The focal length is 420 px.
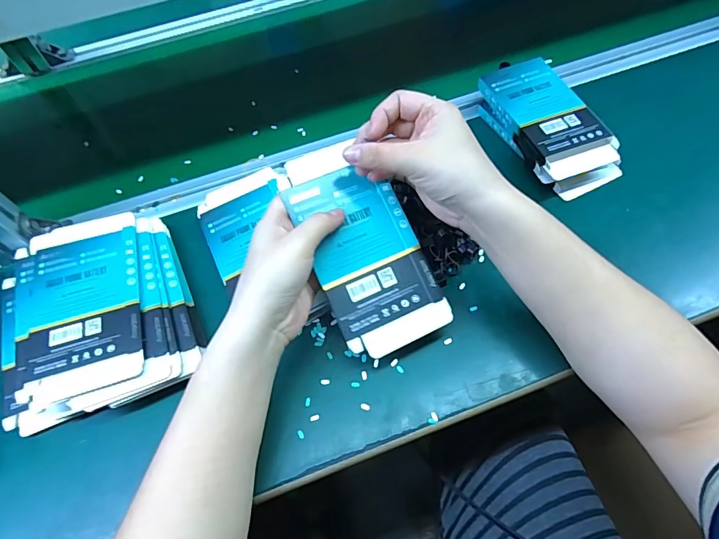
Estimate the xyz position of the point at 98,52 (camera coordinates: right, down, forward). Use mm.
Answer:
(-399, -332, 637)

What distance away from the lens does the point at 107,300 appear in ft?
1.188

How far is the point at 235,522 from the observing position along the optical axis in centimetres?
28.3

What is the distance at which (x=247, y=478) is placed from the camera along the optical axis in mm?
293

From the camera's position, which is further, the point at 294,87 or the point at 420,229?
the point at 294,87

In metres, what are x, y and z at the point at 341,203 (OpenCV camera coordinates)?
(-0.015, -0.055, 0.344)

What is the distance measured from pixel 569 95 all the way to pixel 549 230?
22.5 cm

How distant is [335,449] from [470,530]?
0.269 m

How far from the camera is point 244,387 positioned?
28.3 cm

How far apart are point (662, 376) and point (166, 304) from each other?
389 millimetres

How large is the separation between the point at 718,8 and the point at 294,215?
33.47 inches

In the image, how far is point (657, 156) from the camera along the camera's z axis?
0.485 metres

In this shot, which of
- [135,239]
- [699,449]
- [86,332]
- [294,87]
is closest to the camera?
[699,449]

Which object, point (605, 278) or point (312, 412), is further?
point (312, 412)

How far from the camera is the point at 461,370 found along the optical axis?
349 millimetres

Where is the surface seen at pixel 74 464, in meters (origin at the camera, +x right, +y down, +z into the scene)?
(-0.228, 0.156, 0.332)

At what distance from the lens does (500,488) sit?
18.52 inches

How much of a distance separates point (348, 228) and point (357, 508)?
0.741 meters

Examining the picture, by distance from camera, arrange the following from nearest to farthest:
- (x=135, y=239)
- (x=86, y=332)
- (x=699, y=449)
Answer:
(x=699, y=449) → (x=86, y=332) → (x=135, y=239)

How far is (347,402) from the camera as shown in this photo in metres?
0.342

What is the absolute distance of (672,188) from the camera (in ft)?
1.407

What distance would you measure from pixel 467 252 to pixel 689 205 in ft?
0.746

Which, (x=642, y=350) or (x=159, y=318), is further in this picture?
(x=159, y=318)
